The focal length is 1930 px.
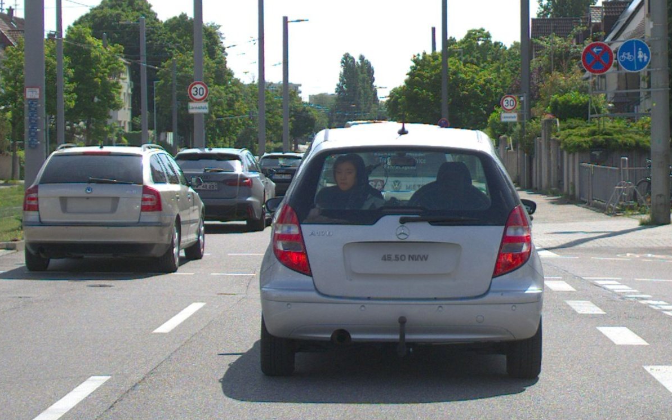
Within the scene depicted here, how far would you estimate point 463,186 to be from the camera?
12.2m

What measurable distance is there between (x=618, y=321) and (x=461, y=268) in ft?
17.4

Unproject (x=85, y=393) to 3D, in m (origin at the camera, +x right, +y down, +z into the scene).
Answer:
(-1.41, 1.03, 10.97)

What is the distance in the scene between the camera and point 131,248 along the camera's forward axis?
21.3 metres

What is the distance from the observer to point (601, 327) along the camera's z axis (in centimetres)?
1550

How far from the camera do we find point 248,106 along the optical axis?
57196 mm

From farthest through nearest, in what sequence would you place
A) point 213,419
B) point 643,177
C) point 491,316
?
point 643,177 > point 491,316 > point 213,419

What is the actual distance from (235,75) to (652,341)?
141 ft

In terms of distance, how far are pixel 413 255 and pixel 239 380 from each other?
1411 mm

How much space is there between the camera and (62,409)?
1031 cm

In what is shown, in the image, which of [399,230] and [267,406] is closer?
[267,406]

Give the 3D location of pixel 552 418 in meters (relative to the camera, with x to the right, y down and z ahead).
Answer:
(1.16, 1.11, 10.34)

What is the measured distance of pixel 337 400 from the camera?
10.8 meters

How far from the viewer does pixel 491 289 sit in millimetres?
11098

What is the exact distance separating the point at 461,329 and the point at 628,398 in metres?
1.03

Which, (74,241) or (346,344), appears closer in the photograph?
(346,344)

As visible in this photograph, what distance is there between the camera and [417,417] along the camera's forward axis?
1013 cm

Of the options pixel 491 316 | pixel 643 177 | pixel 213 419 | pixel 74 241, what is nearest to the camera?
pixel 213 419

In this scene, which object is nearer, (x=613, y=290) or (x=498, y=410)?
(x=498, y=410)

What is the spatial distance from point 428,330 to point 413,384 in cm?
66

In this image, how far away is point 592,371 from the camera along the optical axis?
40.3 feet

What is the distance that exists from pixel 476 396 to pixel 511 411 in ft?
1.99

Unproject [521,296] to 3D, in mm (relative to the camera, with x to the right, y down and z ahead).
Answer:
(1069, 499, 11093)
